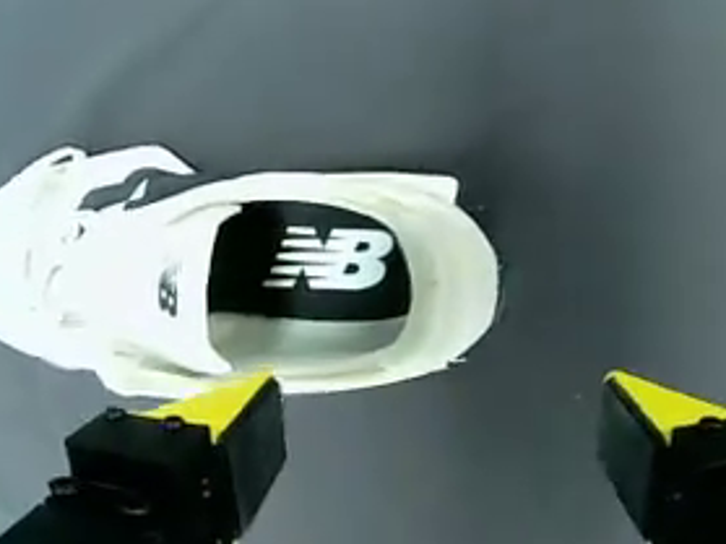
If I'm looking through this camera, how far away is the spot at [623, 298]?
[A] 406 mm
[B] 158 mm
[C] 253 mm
C

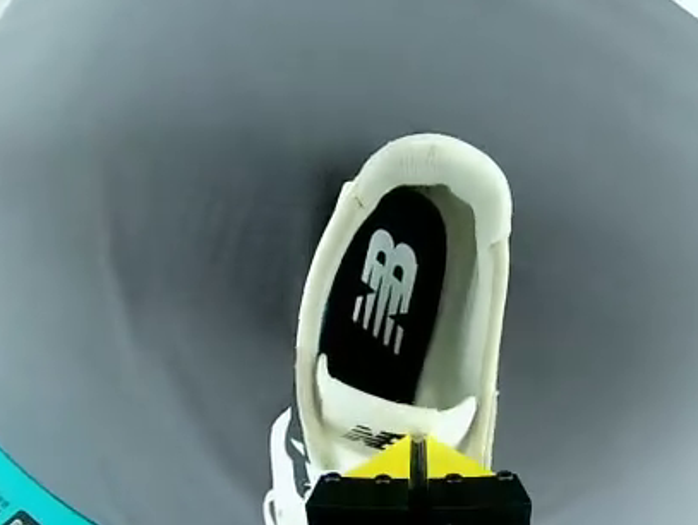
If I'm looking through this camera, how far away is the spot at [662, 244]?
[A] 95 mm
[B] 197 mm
B

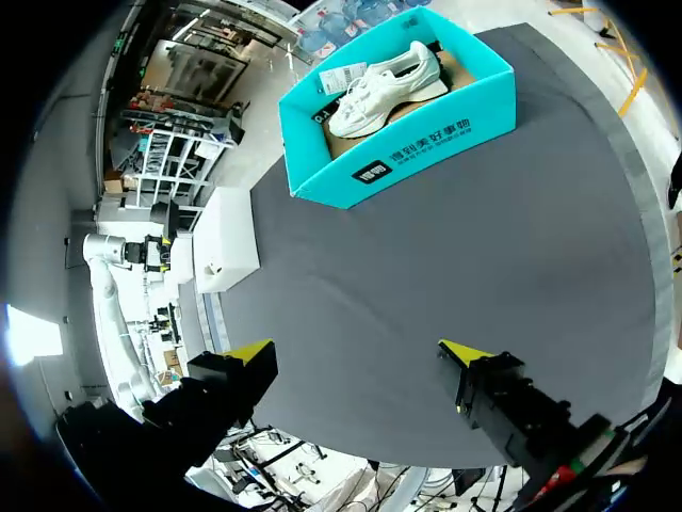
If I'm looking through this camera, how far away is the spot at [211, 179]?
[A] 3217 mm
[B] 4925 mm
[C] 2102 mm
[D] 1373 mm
A

